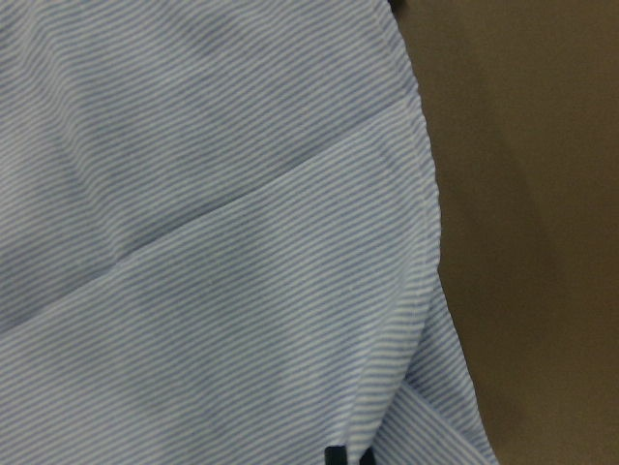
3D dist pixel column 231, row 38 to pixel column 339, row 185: 7 centimetres.
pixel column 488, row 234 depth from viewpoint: 17 centimetres.
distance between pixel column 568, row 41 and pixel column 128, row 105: 17 centimetres.
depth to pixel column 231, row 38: 17 centimetres.
